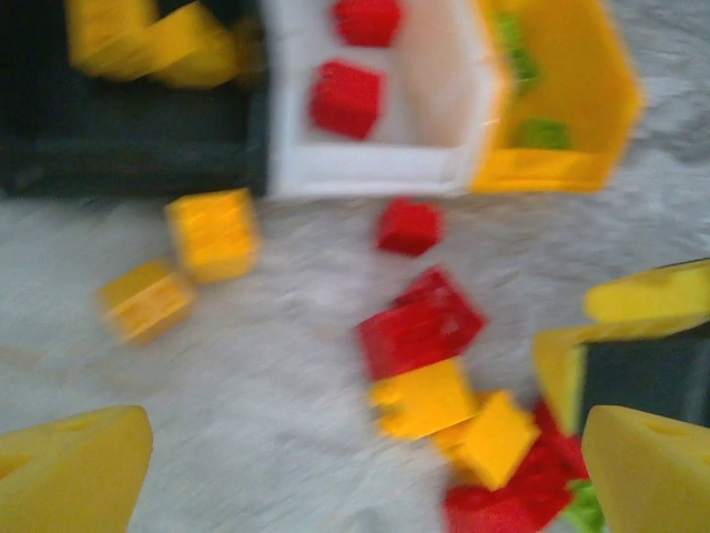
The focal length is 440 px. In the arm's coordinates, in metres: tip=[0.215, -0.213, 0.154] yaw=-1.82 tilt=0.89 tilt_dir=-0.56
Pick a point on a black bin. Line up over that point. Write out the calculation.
Black bin: at (122, 150)
Where the gripper would land: (266, 436)
Error right in the picture: about -0.082 m
Error up in the picture: about 0.118 m
Picture right, in the arm's axes = (cos(yaw), sin(yaw)) = (cos(-1.82), sin(-1.82)) = (-0.247, -0.969)
Picture up, in the arm's axes = (-sin(yaw), cos(yaw)) = (0.969, -0.247)
Move = error right * picture right + error up * picture up = -0.082 * (-0.247, -0.969) + 0.118 * (0.969, -0.247) = (0.135, 0.050) m
Target = tip + move = (0.215, -0.213) + (0.135, 0.050) = (0.350, -0.163) m
Distance to move = sqrt(0.135^2 + 0.050^2) = 0.144 m
Already lined up (within 0.02 m)? 0.144 >= 0.02, so no
